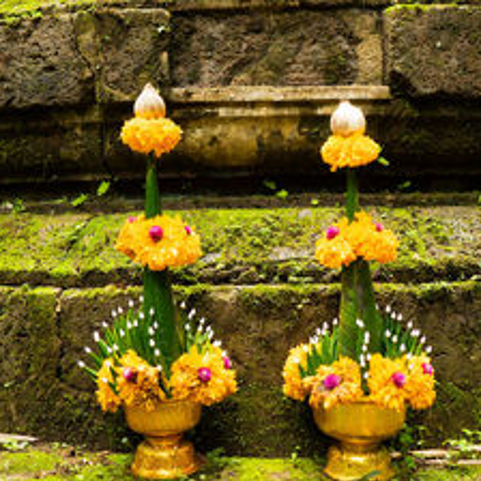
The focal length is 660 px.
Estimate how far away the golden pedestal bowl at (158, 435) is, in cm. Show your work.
Opposite edges: (123, 409), (202, 408)
Actual size ≈ 24.9 cm
Apparent size = √((202 − 123)² + (409 − 408)²) = 79 px
Distance = focal length × actual size / apparent size = 660 × 24.9 / 79 = 208.0 cm
